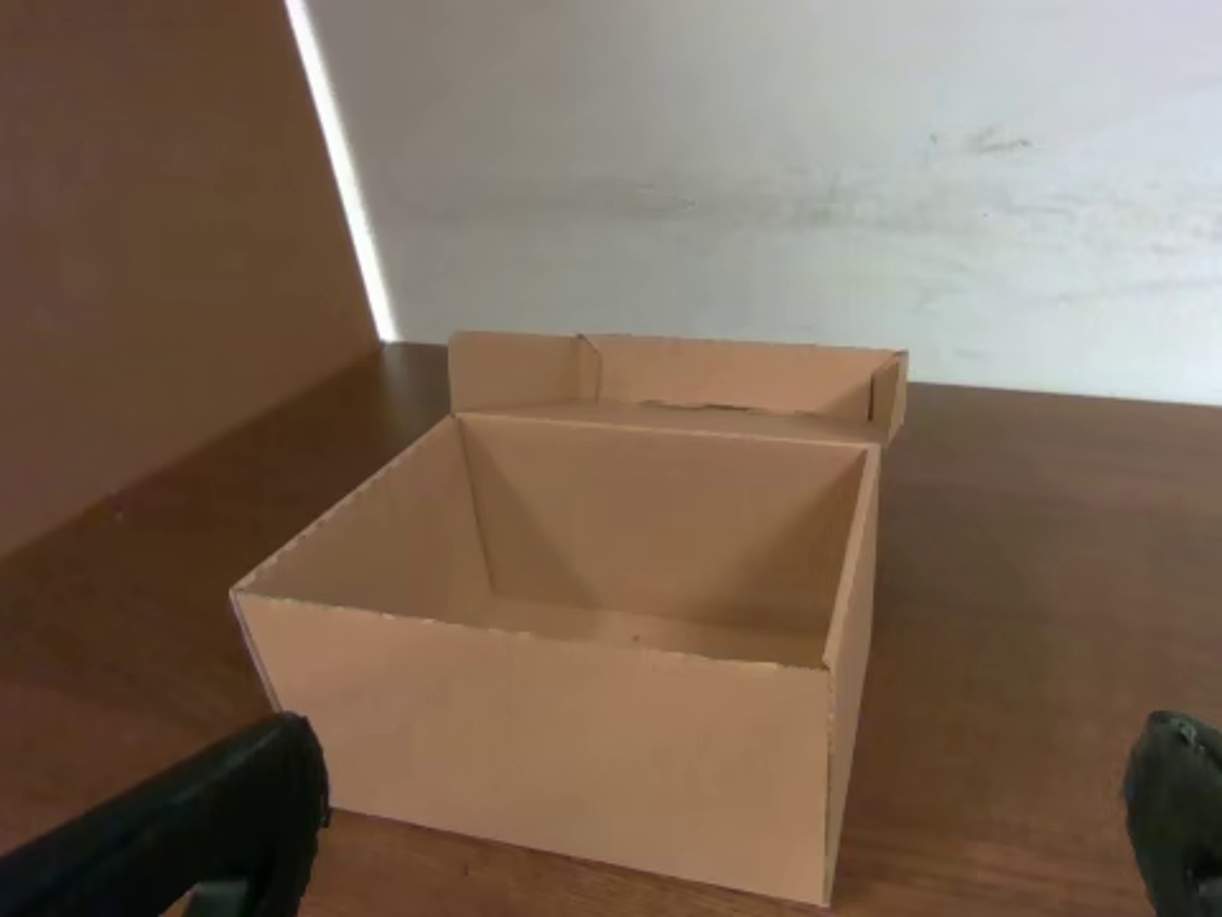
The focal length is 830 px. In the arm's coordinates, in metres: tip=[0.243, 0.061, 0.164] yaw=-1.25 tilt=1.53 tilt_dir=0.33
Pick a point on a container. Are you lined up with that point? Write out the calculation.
Container: pixel (556, 714)
Going straight down, the gripper lands: below the image
Offset right in the image ≈ -0.058 m
Offset up in the image ≈ 0.114 m
Image right, in the arm's axes = (cos(yaw), sin(yaw)) = (cos(-1.25), sin(-1.25)) = (0.315, -0.949)
Image up, in the arm's axes = (-sin(yaw), cos(yaw)) = (0.949, 0.315)
Move = offset right × image right + offset up × image up = -0.058 × (0.315, -0.949) + 0.114 × (0.949, 0.315) = (0.090, 0.091) m
New position = tip + move = (0.243, 0.061) + (0.090, 0.091) = (0.333, 0.152) m
Length of the move = √(0.090² + 0.091²) = 0.128 m
Lined up (within 0.02 m)? 0.128 ≥ 0.02, so no
